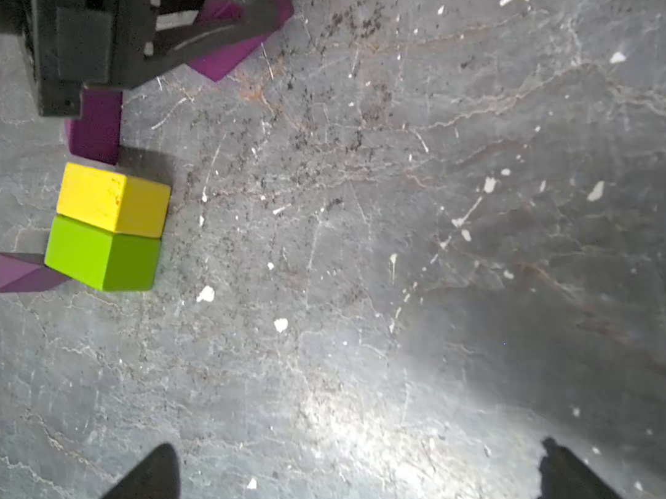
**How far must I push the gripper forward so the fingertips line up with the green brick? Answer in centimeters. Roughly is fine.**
13

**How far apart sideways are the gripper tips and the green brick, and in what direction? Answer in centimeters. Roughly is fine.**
14 to the left

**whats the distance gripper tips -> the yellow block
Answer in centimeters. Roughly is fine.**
19

